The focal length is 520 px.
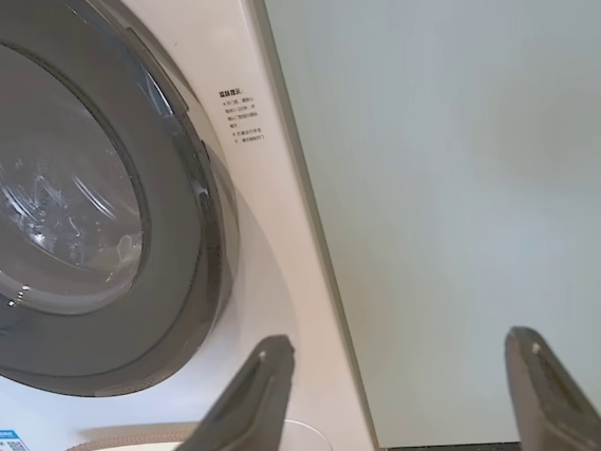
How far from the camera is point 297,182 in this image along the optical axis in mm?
510

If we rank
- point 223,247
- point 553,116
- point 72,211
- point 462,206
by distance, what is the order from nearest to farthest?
1. point 553,116
2. point 462,206
3. point 223,247
4. point 72,211

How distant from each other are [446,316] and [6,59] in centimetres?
48.9

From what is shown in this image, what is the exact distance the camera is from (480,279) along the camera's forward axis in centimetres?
50.1

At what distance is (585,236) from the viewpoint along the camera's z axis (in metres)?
0.454

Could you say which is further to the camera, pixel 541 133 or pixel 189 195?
pixel 189 195

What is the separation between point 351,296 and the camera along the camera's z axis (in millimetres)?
548

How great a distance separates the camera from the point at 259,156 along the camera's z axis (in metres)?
0.507

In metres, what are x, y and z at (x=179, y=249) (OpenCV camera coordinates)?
(-0.118, 0.026, 0.539)

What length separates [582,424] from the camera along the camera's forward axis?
0.238 feet

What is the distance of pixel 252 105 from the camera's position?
0.487m

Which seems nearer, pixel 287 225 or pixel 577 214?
pixel 577 214

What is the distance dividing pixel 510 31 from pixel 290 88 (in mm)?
191

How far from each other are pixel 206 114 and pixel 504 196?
0.287 metres

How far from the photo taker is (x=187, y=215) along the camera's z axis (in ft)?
1.700

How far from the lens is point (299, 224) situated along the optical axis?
0.526 meters

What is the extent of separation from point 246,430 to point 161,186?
0.460m

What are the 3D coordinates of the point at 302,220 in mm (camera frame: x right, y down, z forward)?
(2, -4, 523)

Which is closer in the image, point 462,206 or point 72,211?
point 462,206

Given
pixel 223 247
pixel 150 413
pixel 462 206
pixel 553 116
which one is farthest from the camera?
pixel 150 413

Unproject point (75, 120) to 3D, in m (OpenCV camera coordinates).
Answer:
(-0.212, -0.098, 0.553)

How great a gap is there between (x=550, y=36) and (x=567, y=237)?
0.181 m

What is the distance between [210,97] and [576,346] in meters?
0.442
